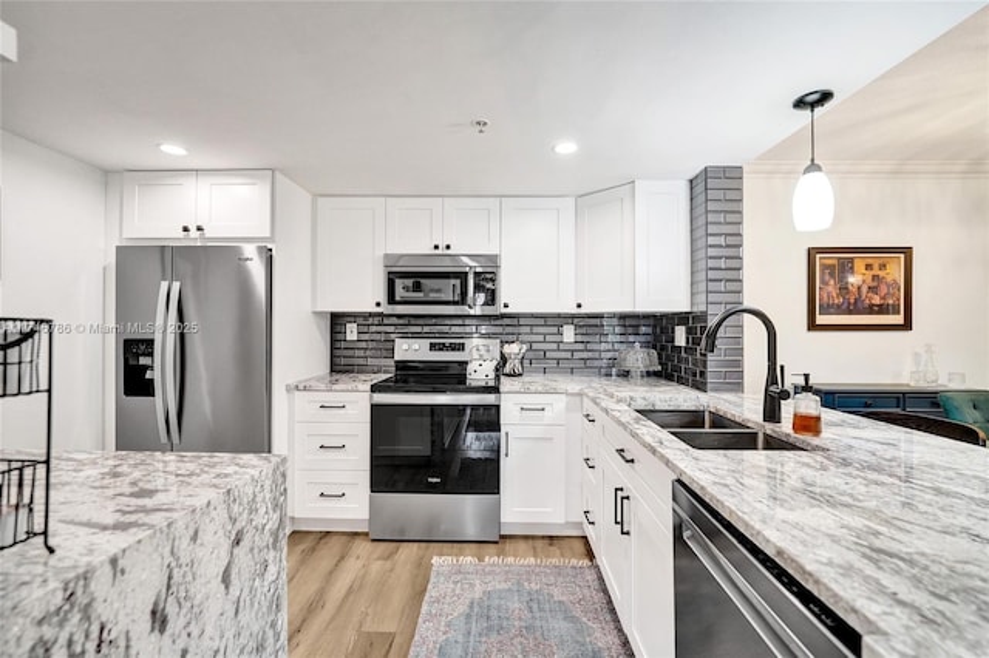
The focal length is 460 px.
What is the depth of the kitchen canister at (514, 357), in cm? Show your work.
Edges: (514, 338), (514, 376)
Real size ≈ 27.5 cm
Size in the image = 376 − 338 = 38 px
Depth = focal length × real size ÷ size in the image = 460 × 27.5 ÷ 38 = 332.9 cm
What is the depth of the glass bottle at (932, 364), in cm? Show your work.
Edges: (927, 343), (933, 385)
Real size ≈ 26.7 cm
Size in the image = √((933 − 927)² + (385 − 343)²) = 42 px
Depth = focal length × real size ÷ size in the image = 460 × 26.7 ÷ 42 = 292.4 cm
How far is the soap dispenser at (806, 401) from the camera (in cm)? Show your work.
Edges: (806, 373), (806, 436)
Real size ≈ 20.6 cm
Size in the image = 436 − 373 = 63 px
Depth = focal length × real size ÷ size in the image = 460 × 20.6 ÷ 63 = 150.4 cm
